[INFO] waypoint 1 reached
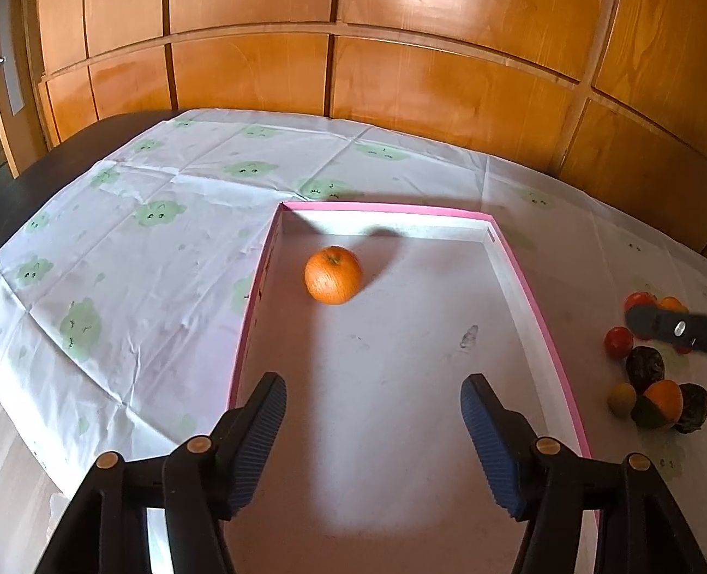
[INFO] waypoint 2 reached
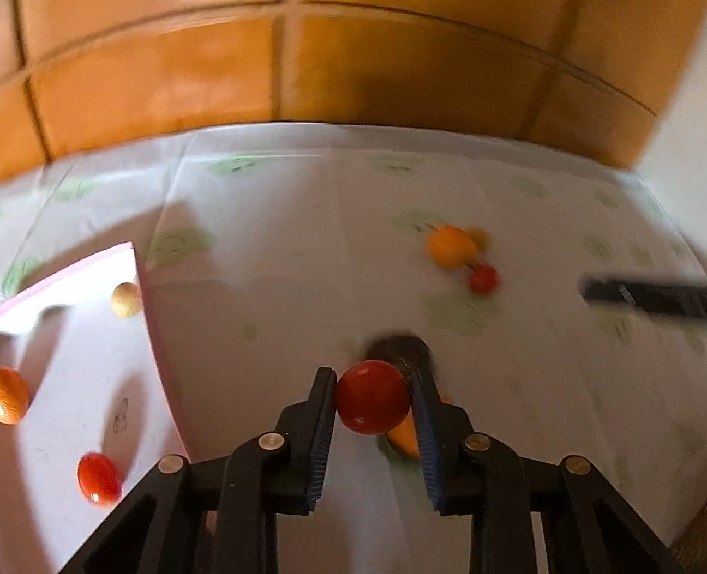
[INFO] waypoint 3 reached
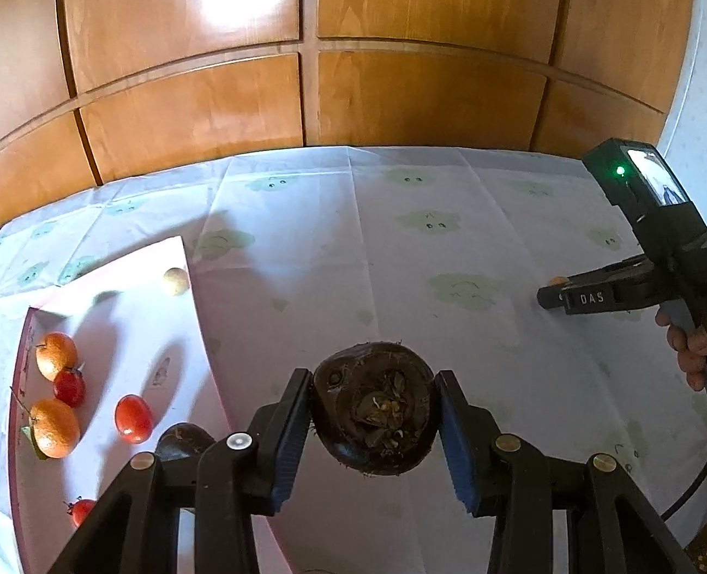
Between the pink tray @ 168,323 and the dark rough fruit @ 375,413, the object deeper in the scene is the pink tray.
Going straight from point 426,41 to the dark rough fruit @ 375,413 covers 47.0 cm.
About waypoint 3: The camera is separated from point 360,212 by 33.8 cm.
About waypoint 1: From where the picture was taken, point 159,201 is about 31.6 cm away.
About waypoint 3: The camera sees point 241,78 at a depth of 37.6 cm.
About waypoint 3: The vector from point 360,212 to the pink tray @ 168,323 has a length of 21.2 cm.
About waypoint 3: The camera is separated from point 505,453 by 6.6 cm.
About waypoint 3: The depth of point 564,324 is 24.1 cm.
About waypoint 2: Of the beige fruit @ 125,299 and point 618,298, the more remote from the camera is the beige fruit @ 125,299.
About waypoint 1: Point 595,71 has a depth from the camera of 30.1 cm.
